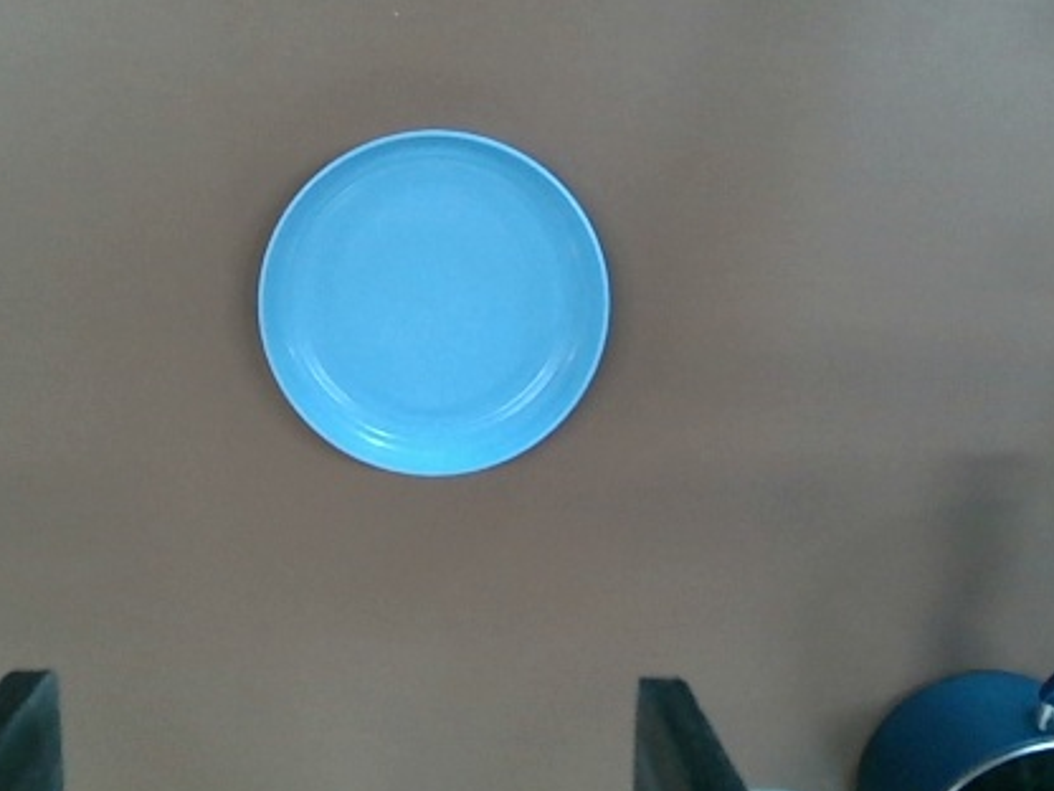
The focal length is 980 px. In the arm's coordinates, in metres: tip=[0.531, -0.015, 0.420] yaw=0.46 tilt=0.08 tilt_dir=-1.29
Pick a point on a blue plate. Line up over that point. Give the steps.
Blue plate: pixel (434, 270)
Where the gripper would land: (406, 305)
Error right in the picture ≈ 0.017 m
Error up in the picture ≈ 0.021 m
Picture right, in the arm's axes = (cos(yaw), sin(yaw)) = (cos(0.46), sin(0.46)) = (0.896, 0.444)
Picture up, in the arm's axes = (-sin(yaw), cos(yaw)) = (-0.444, 0.896)
Move = error right × picture right + error up × picture up = 0.017 × (0.896, 0.444) + 0.021 × (-0.444, 0.896) = (0.006, 0.026) m
Goal = tip + move = (0.531, -0.015) + (0.006, 0.026) = (0.537, 0.011) m
Length of the move = √(0.006² + 0.026²) = 0.027 m
Lined up to begin with (within 0.02 m)? 0.027 ≥ 0.02, so no
